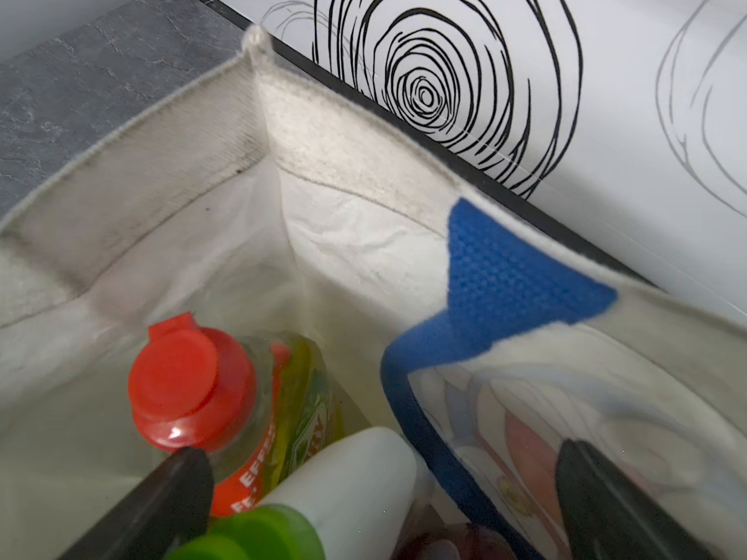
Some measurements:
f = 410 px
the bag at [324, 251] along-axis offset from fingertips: 0.06 m.
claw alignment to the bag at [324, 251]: Left: 0.02 m, then up: 0.02 m.
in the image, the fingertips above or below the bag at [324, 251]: Below.
